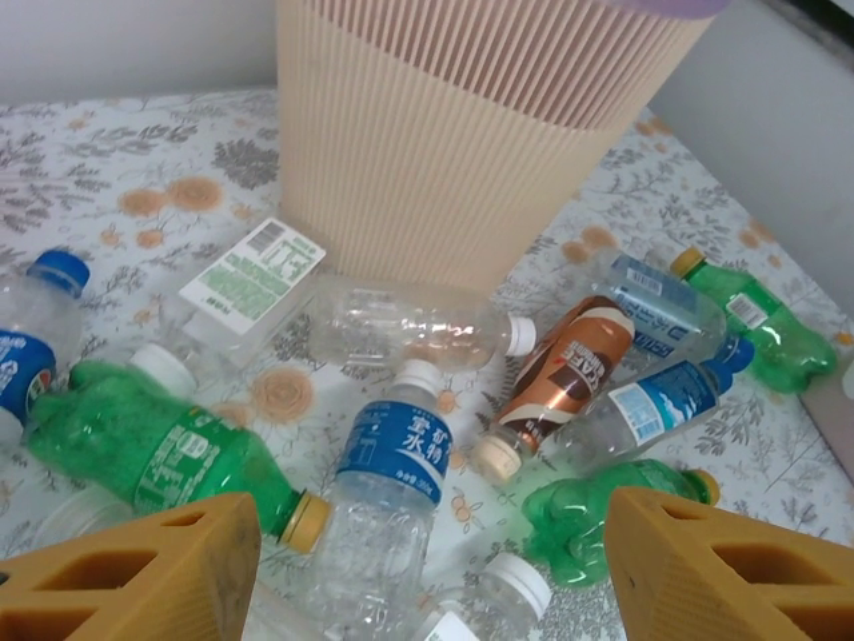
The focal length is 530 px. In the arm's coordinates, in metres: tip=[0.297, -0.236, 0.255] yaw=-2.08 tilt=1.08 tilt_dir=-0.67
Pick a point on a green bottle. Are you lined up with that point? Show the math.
Green bottle: at (147, 441)
Where the gripper would land, going straight down: (319, 626)
Error right in the image ≈ -0.096 m
Error up in the image ≈ 0.079 m
Image right, in the arm's axes = (cos(yaw), sin(yaw)) = (cos(-2.08), sin(-2.08)) = (-0.487, -0.873)
Image up, in the arm's axes = (-sin(yaw), cos(yaw)) = (0.873, -0.487)
Move = error right × image right + error up × image up = -0.096 × (-0.487, -0.873) + 0.079 × (0.873, -0.487) = (0.116, 0.045) m
Goal = tip + move = (0.297, -0.236) + (0.116, 0.045) = (0.413, -0.191) m
Distance to move = √(0.116² + 0.045²) = 0.124 m
Lined up (within 0.02 m)? 0.124 ≥ 0.02, so no
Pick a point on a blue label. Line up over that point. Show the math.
Blue label: at (391, 468)
Where the gripper would land, going straight down: (319, 626)
Error right in the image ≈ 0.030 m
Error up in the image ≈ 0.075 m
Image right, in the arm's axes = (cos(yaw), sin(yaw)) = (cos(-2.08), sin(-2.08)) = (-0.487, -0.873)
Image up, in the arm's axes = (-sin(yaw), cos(yaw)) = (0.873, -0.487)
Move = error right × image right + error up × image up = 0.030 × (-0.487, -0.873) + 0.075 × (0.873, -0.487) = (0.051, -0.063) m
Goal = tip + move = (0.297, -0.236) + (0.051, -0.063) = (0.348, -0.299) m
Distance to move = √(0.051² + (-0.063)²) = 0.081 m
Lined up before moving (within 0.02 m)? 0.081 ≥ 0.02, so no
